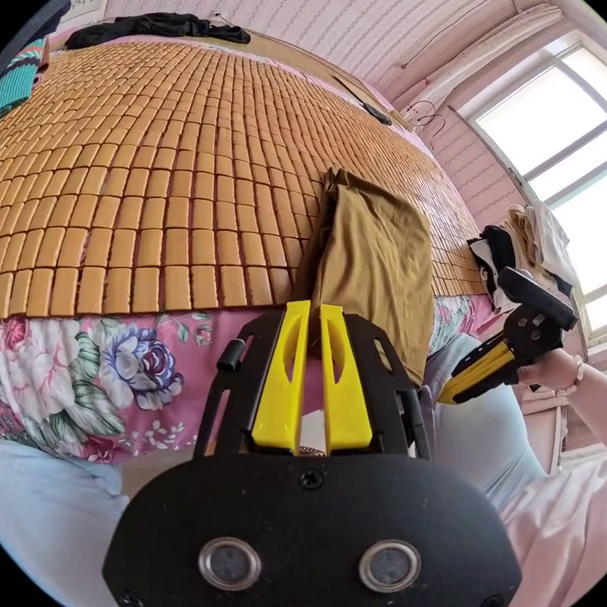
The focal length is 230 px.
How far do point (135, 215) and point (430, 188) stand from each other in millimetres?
912

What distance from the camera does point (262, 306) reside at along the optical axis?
0.216 m

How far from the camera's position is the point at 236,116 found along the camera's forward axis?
311 mm

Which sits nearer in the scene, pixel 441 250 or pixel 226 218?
pixel 226 218

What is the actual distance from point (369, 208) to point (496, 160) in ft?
6.132

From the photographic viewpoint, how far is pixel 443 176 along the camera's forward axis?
1.003 metres

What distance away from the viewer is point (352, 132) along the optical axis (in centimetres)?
53.1

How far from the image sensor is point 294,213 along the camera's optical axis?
0.936 feet

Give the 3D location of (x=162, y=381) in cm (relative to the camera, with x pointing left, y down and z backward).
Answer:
(11.0, 5.9, -15.0)

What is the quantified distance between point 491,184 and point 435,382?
1.813 meters

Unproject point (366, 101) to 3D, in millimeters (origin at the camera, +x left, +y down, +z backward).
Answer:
(-312, -1079, -884)

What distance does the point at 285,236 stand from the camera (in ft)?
0.857

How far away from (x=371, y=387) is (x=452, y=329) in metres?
0.466

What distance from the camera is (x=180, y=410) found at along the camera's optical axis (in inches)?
6.12

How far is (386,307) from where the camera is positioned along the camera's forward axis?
27.5 centimetres

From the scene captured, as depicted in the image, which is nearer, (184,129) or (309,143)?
(184,129)

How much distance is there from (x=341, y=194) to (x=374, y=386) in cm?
29.6

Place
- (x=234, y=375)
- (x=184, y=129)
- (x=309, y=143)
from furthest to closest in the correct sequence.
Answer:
1. (x=309, y=143)
2. (x=184, y=129)
3. (x=234, y=375)

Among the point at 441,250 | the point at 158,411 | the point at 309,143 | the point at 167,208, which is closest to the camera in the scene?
the point at 158,411

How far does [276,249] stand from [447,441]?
0.372 meters

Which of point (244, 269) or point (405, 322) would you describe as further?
point (405, 322)

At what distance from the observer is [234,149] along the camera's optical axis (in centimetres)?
27.3

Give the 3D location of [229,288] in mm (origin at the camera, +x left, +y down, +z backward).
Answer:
(68, -14, -203)
